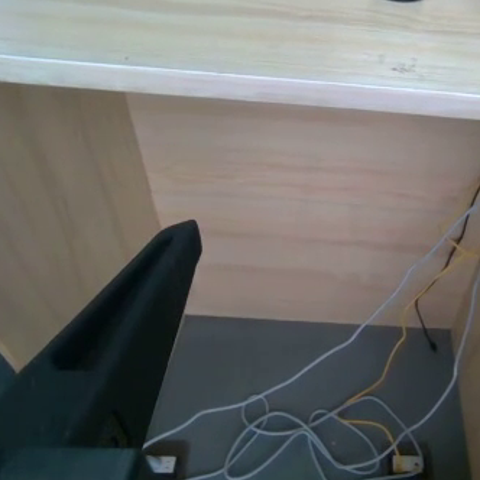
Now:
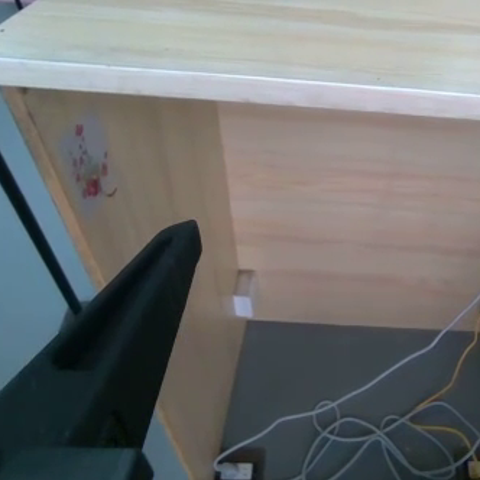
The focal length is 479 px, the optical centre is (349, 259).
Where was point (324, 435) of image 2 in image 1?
[250, 429]
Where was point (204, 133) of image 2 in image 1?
[104, 125]
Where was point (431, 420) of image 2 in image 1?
[358, 414]
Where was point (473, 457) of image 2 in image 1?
[395, 451]
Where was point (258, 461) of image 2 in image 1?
[181, 455]
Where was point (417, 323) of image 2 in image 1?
[354, 318]
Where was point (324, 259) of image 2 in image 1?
[252, 253]
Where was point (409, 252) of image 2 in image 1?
[336, 246]
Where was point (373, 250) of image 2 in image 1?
[300, 245]
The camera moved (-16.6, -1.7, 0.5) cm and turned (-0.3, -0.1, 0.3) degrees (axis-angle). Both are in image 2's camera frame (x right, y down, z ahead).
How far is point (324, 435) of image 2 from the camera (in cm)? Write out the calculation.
Same point in image 1: (250, 429)
Lens distortion: small
Without the rotation = (250, 429) rotated by (0.3, 0.1, -0.3) degrees = (252, 427)
Shift in x = 252 − 324 = -72 px
Pixels from centre = 252 − 349 = -97 px
Depth = (focal length × move right − pixels from centre × move ahead) / shift = (479 × (-16.6) − (-97) × 0.5) / (-72) = (-7951.4 − (-48.5)) / (-72) = -7902.9 / (-72) = 109.8 cm
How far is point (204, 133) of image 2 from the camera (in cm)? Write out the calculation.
Same point in image 1: (104, 125)
Lens distortion: small
Without the rotation = (104, 125) rotated by (0.3, 0.1, -0.3) degrees = (104, 124)
Shift in x = 104 − 204 = -100 px
Pixels from centre = 104 − 349 = -245 px
Depth = (focal length × move right − pixels from centre × move ahead) / shift = (479 × (-16.6) − (-245) × 0.5) / (-100) = (-7951.4 − (-122.5)) / (-100) = -7828.9 / (-100) = 78.3 cm
